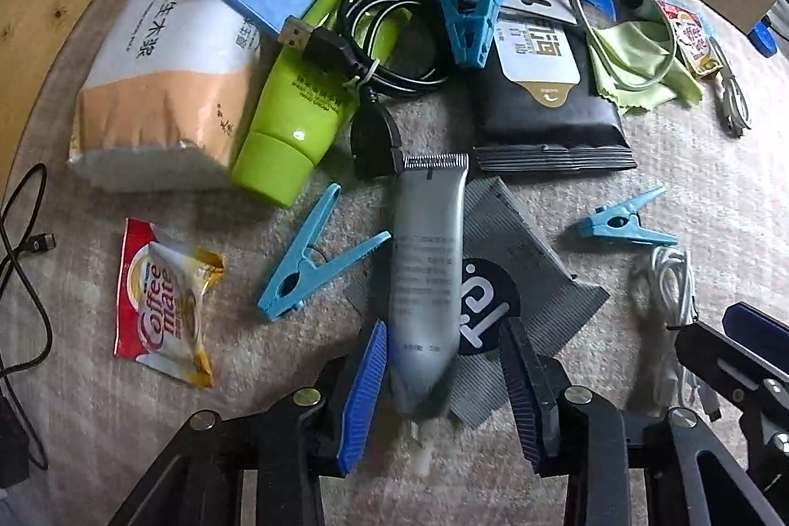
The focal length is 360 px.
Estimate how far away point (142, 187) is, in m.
0.118
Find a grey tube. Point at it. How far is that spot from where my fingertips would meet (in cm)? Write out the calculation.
Where the fingertips would meet: at (447, 325), depth ≈ 13.1 cm
Grey tube: at (429, 204), depth ≈ 13.2 cm
Forward = object depth − fingertip depth = 13.2 − 13.1 = 0.1 cm
Right of the fingertips ≈ -0.7 cm
Down from the fingertips ≈ -4.5 cm
Straight-line distance = √(forward² + right² + down²) = √(0.1² + (-0.7)² + (-4.5)²) = 4.6 cm
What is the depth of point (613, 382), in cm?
14.6
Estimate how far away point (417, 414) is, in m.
0.125
